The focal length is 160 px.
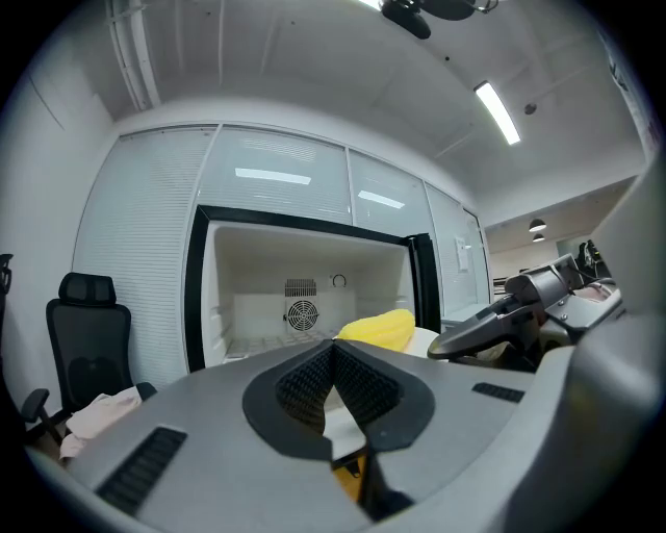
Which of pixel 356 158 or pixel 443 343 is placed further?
pixel 356 158

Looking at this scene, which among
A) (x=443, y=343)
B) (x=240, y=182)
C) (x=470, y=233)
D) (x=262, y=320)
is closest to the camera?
(x=443, y=343)

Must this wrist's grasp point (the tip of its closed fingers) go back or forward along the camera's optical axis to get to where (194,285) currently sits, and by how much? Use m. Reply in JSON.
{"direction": "forward", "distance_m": 0.035}

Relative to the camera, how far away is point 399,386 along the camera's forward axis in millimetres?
54

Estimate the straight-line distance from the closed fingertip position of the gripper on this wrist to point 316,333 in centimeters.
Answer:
31.6

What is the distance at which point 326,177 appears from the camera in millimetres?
1066

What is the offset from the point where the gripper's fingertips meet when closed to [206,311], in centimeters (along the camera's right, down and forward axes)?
(-15.2, 0.1, 3.7)

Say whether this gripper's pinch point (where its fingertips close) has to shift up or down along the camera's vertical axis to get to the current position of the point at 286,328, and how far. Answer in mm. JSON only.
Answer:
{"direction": "down", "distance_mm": 109}

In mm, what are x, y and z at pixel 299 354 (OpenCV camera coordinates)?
(-20, 54, 85)

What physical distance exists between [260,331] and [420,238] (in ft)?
1.388

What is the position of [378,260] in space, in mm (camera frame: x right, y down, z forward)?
(112, -8, 377)

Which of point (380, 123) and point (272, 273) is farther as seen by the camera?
point (380, 123)

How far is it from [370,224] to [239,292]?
3.398 ft

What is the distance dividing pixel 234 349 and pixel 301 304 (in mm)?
195

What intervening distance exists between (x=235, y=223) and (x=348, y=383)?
0.683 ft

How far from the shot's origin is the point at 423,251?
30.5 centimetres

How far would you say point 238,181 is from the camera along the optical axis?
80.5cm

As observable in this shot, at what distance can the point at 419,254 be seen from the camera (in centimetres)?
30.8

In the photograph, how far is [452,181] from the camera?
207.7 centimetres

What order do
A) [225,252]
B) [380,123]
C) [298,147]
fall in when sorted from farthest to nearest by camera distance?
1. [380,123]
2. [298,147]
3. [225,252]

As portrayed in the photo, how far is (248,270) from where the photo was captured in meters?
0.352

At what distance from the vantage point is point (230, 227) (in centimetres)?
17.7

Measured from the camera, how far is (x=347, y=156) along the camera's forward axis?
1.187 meters

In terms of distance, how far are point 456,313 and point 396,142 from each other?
213.9cm

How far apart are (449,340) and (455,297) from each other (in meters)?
1.976

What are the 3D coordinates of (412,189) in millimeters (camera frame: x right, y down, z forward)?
(862, -802, 1496)

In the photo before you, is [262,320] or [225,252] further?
[262,320]
